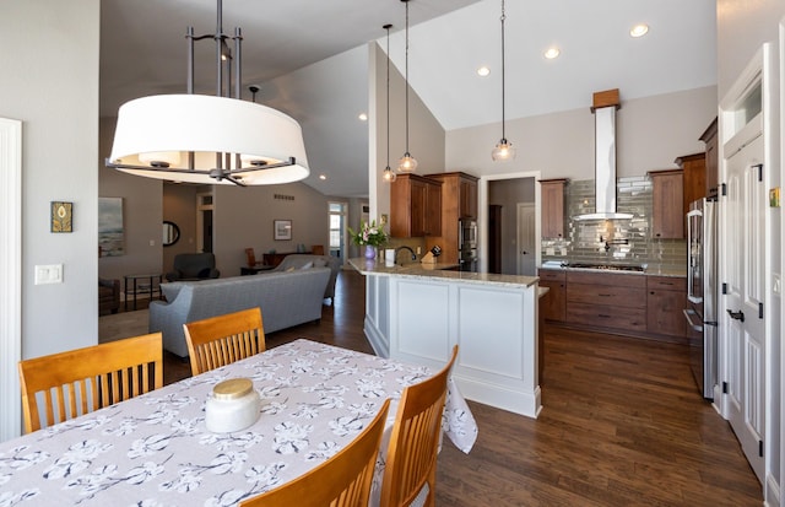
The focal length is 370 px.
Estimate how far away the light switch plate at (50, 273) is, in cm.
231.6
